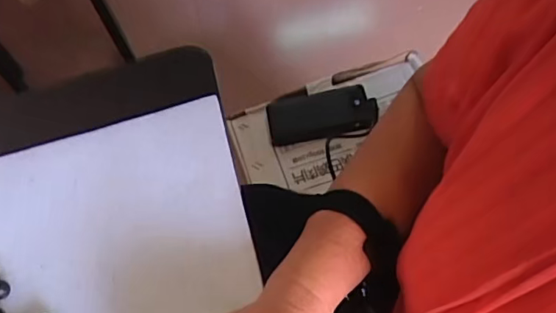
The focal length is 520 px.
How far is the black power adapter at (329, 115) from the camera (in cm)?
82.4
